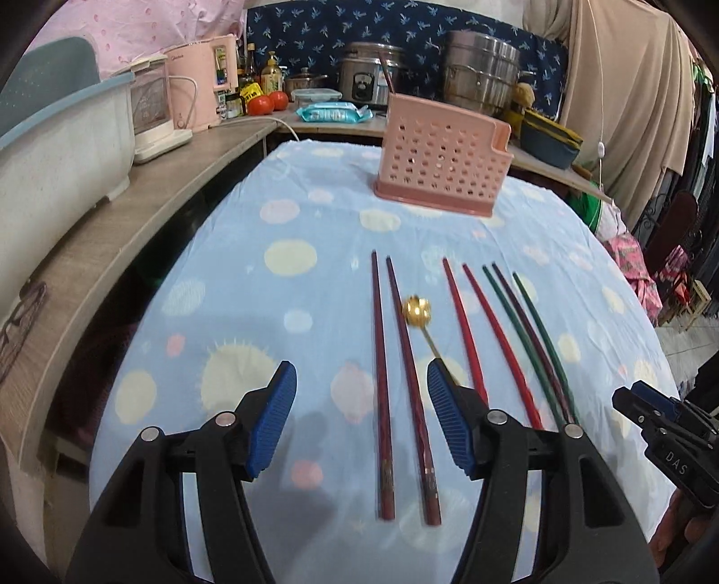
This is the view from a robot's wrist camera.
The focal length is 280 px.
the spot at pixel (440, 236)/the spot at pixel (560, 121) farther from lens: the spot at pixel (560, 121)
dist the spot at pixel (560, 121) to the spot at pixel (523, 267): 112 centimetres
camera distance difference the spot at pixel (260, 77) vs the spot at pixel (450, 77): 11 centimetres
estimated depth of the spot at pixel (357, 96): 75 centimetres
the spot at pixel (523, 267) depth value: 29 centimetres
